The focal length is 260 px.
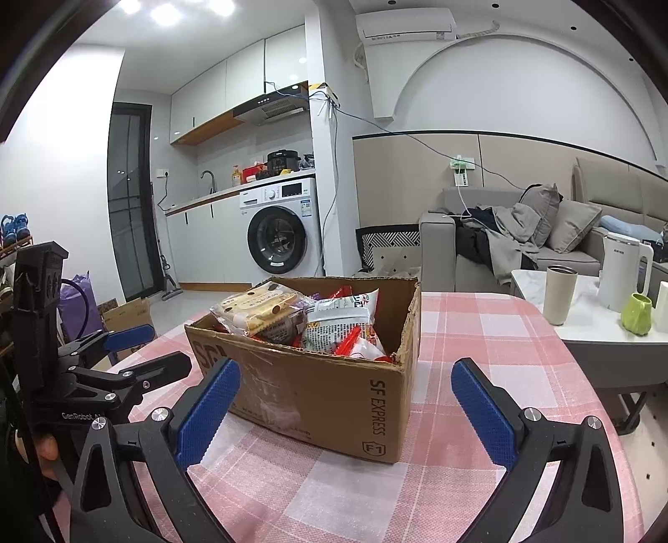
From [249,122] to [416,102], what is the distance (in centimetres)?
188.9

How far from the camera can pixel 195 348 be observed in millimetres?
240

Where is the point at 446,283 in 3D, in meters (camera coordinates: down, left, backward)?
(-0.040, -0.658, -1.575)

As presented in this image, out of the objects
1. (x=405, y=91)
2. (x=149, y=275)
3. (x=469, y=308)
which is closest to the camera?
(x=469, y=308)

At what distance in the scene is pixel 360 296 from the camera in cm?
27.4

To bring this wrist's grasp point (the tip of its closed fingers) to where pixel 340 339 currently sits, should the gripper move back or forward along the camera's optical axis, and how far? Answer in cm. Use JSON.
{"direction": "forward", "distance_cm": 12.0}

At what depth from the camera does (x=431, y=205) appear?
7.011ft

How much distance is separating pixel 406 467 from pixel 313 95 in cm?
227.3

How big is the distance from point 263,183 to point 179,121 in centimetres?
192.8

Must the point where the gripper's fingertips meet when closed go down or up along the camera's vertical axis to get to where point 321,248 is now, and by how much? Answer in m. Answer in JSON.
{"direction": "up", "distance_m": 0.364}

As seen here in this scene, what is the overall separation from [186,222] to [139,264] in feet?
2.600

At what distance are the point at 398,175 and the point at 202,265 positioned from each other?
2.267 meters

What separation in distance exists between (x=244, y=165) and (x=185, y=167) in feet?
3.244

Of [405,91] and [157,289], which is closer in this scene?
[405,91]

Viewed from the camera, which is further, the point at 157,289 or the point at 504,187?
the point at 157,289

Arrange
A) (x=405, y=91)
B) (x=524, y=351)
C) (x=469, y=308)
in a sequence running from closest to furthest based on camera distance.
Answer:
(x=524, y=351) → (x=469, y=308) → (x=405, y=91)

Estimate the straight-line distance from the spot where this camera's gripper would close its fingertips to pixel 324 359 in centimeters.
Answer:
5.0

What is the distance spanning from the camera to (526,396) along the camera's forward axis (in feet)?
0.788

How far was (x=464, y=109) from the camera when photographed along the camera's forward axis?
177.3 centimetres

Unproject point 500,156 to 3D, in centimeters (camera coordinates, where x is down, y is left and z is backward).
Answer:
(-121.5, -141.4, -179.4)

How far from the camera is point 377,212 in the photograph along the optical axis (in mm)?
2309

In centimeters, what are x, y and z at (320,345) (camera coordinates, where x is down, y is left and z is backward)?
(5.7, 2.6, -25.4)

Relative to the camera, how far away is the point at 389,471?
191mm

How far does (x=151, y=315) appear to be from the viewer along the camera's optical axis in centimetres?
208.5

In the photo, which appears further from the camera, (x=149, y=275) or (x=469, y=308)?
(x=149, y=275)

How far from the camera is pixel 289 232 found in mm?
2044

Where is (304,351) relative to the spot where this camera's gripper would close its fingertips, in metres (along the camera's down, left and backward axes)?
(0.009, 0.030, -0.051)
